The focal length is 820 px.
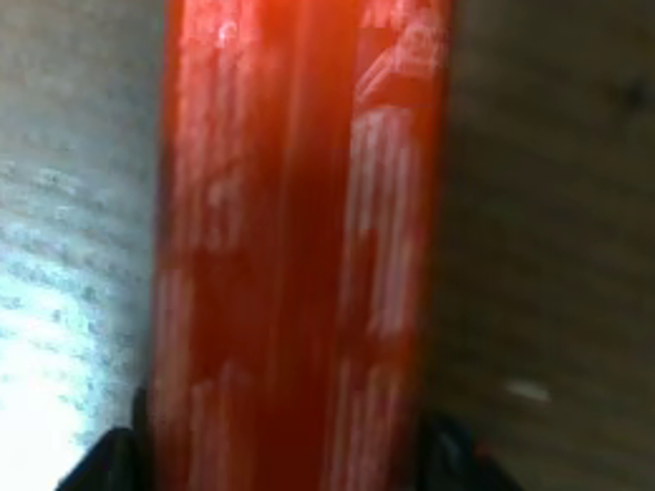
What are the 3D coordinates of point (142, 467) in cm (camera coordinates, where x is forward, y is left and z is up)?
(9.2, 2.1, -2.5)

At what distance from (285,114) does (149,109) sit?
1.9cm

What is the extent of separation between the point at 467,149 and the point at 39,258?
5.1cm

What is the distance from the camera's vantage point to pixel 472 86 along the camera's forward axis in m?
0.09

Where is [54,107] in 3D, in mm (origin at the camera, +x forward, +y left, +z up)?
(91, 32, 16)

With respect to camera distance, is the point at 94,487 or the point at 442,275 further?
the point at 442,275

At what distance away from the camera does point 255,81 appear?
8.1 cm

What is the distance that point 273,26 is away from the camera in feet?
0.26

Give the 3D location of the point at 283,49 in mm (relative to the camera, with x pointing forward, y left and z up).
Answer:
(81, 5, 20)

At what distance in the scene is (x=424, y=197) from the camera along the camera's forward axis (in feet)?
0.28

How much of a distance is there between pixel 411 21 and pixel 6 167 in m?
0.05

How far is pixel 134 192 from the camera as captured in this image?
0.306 feet

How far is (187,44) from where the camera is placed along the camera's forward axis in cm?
8.0

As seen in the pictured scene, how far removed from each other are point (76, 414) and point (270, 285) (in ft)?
0.11

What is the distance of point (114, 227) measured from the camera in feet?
0.31

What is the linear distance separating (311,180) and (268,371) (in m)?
0.02

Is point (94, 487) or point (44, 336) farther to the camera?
point (44, 336)

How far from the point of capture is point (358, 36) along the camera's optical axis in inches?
3.20

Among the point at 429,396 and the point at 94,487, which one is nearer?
the point at 94,487

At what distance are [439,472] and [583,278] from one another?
2.8cm

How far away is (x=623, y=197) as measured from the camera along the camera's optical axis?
0.10 m
